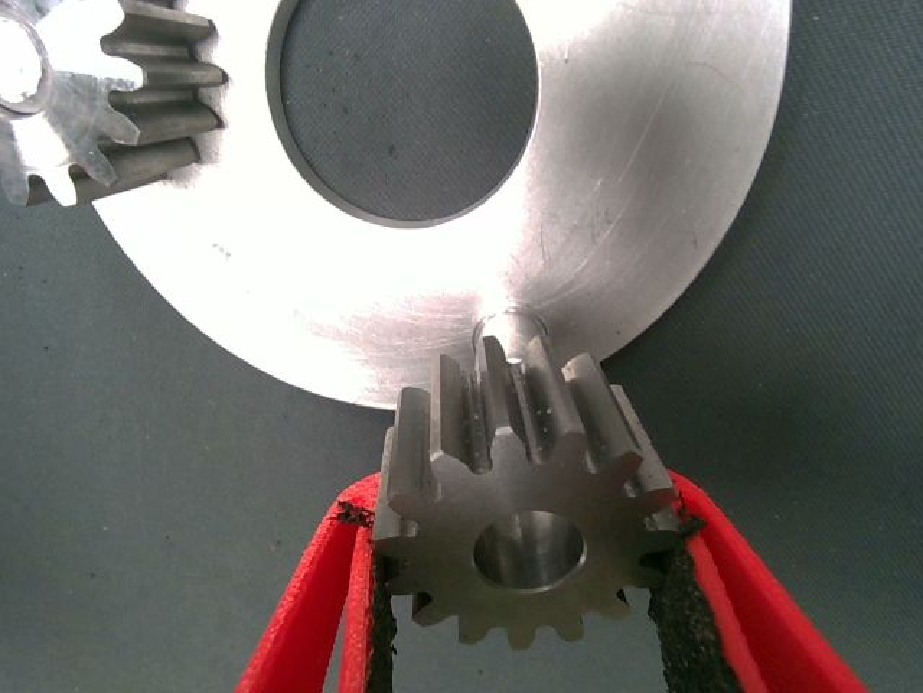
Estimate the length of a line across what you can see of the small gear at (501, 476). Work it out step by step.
True size ≈ 4.7 cm
Endpoints: (441, 356), (581, 635)
Apparent size = √((581 − 441)² + (635 − 356)²) = 312 px
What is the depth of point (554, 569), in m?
0.080
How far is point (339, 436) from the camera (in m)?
0.145
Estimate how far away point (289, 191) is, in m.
0.111
